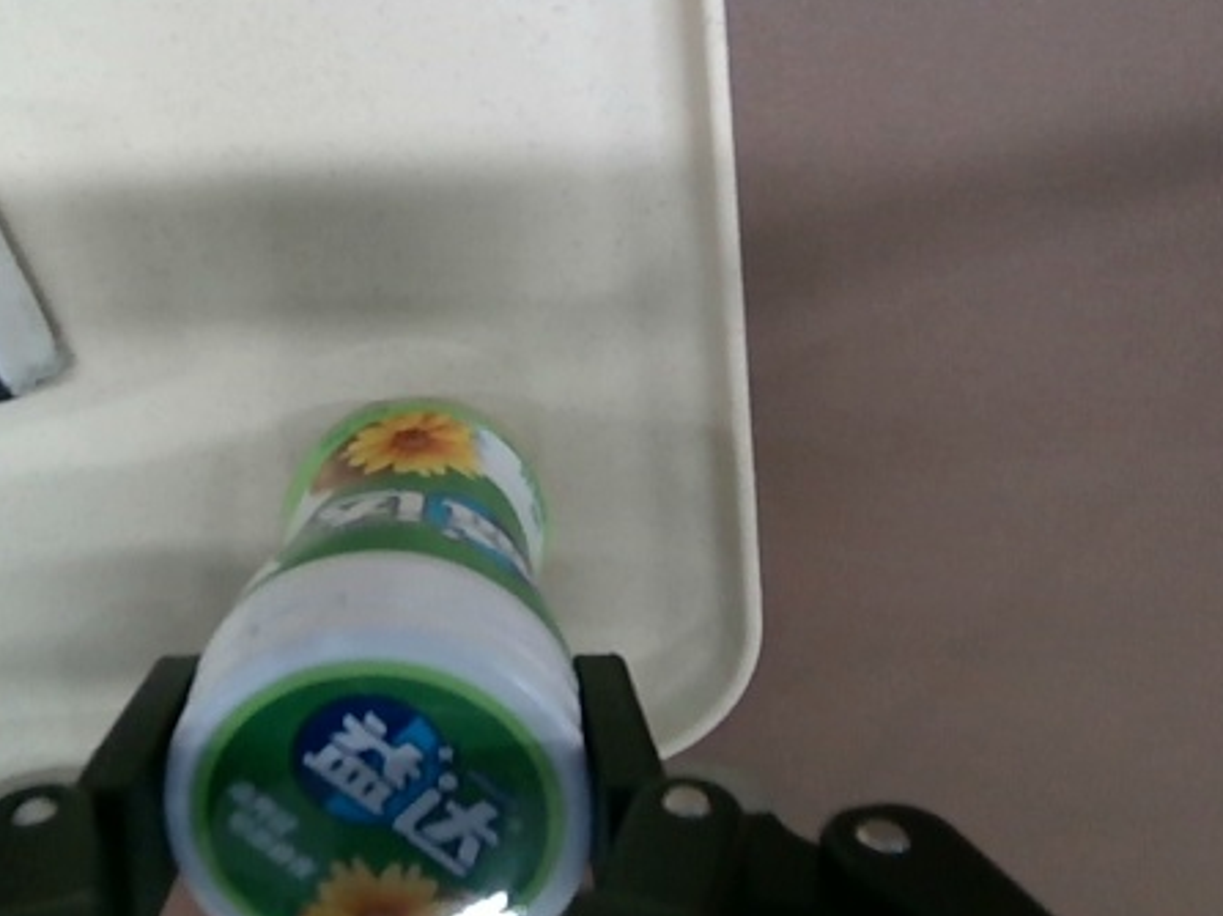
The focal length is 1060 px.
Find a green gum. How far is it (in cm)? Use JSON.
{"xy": [385, 728], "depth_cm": 12.4}
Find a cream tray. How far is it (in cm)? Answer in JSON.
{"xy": [401, 4], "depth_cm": 18.5}
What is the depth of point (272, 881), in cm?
13.0
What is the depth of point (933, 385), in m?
0.204
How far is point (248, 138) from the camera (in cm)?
19.3
